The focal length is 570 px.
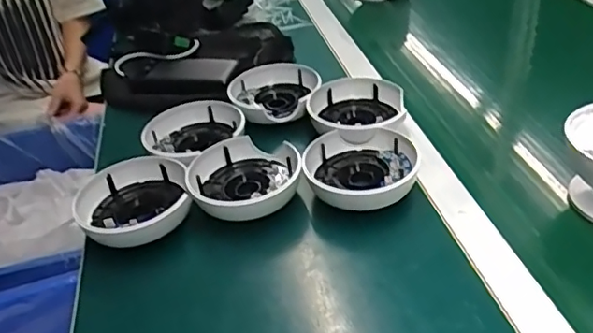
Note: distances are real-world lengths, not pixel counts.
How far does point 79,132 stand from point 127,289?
2.006 ft

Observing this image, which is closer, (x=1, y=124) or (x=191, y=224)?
(x=191, y=224)

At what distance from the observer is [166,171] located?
609mm

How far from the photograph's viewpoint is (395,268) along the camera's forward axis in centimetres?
50.0

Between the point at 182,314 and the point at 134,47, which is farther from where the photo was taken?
the point at 134,47

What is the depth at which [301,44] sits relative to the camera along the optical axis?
2.952 ft

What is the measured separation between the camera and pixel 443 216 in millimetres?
534

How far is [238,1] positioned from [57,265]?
0.535m

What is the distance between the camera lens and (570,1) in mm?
1194

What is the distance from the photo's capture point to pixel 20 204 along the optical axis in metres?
1.056

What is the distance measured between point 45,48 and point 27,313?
0.553 meters

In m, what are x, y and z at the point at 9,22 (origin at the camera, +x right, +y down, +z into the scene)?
(-0.473, -0.237, 0.941)

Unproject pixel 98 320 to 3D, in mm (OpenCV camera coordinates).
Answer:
(-175, 136, 502)

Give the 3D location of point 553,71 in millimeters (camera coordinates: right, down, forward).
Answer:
(585, -216, 1284)

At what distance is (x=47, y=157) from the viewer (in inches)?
41.86

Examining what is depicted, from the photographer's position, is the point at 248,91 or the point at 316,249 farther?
the point at 248,91

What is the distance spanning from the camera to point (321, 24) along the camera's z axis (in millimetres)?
1076

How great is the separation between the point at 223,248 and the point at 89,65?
2.540 ft

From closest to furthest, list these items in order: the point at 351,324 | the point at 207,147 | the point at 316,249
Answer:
the point at 351,324
the point at 316,249
the point at 207,147

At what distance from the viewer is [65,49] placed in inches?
44.98

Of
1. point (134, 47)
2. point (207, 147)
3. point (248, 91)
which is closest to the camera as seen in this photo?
point (207, 147)

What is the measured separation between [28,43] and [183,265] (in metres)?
0.687

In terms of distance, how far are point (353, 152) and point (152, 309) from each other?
0.266m
